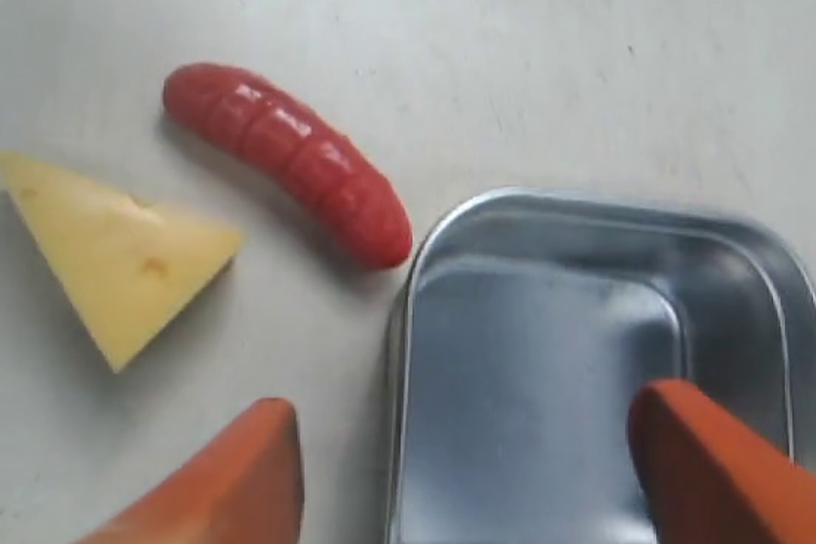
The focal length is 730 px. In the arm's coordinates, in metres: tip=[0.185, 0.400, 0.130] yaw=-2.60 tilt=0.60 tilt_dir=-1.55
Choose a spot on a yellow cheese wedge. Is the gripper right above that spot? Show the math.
Yellow cheese wedge: at (110, 249)
Spot straight below the gripper: (337, 403)
Error right in the picture ≈ -0.070 m
Error up in the picture ≈ 0.043 m
Picture right, in the arm's axes = (cos(yaw), sin(yaw)) = (cos(-2.60), sin(-2.60)) = (-0.857, -0.516)
Picture up, in the arm's axes = (-sin(yaw), cos(yaw)) = (0.516, -0.857)
Move = error right * picture right + error up * picture up = -0.070 * (-0.857, -0.516) + 0.043 * (0.516, -0.857) = (0.082, -0.001) m
New position = tip + move = (0.185, 0.400) + (0.082, -0.001) = (0.267, 0.399) m
Length of the move = sqrt(0.082^2 + (-0.001)^2) = 0.082 m
Lined up (within 0.02 m)? 0.082 >= 0.02, so no
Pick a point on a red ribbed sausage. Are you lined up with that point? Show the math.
Red ribbed sausage: at (289, 161)
Spot straight below the gripper: (337, 403)
Error right in the picture ≈ -0.023 m
Error up in the picture ≈ 0.077 m
Picture right, in the arm's axes = (cos(yaw), sin(yaw)) = (cos(-2.60), sin(-2.60)) = (-0.857, -0.516)
Picture up, in the arm's axes = (-sin(yaw), cos(yaw)) = (0.516, -0.857)
Move = error right * picture right + error up * picture up = -0.023 * (-0.857, -0.516) + 0.077 * (0.516, -0.857) = (0.059, -0.054) m
New position = tip + move = (0.185, 0.400) + (0.059, -0.054) = (0.244, 0.346) m
Length of the move = sqrt(0.059^2 + (-0.054)^2) = 0.080 m
Lined up (within 0.02 m)? 0.080 >= 0.02, so no
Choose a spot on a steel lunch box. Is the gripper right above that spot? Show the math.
Steel lunch box: at (552, 355)
Spot straight below the gripper: (337, 403)
Error right in the picture ≈ 0.081 m
Error up in the picture ≈ 0.017 m
Picture right, in the arm's axes = (cos(yaw), sin(yaw)) = (cos(-2.60), sin(-2.60)) = (-0.857, -0.516)
Picture up, in the arm's axes = (-sin(yaw), cos(yaw)) = (0.516, -0.857)
Move = error right * picture right + error up * picture up = 0.081 * (-0.857, -0.516) + 0.017 * (0.516, -0.857) = (-0.061, -0.056) m
New position = tip + move = (0.185, 0.400) + (-0.061, -0.056) = (0.124, 0.344) m
Length of the move = sqrt((-0.061)^2 + (-0.056)^2) = 0.083 m
Lined up (within 0.02 m)? 0.083 >= 0.02, so no
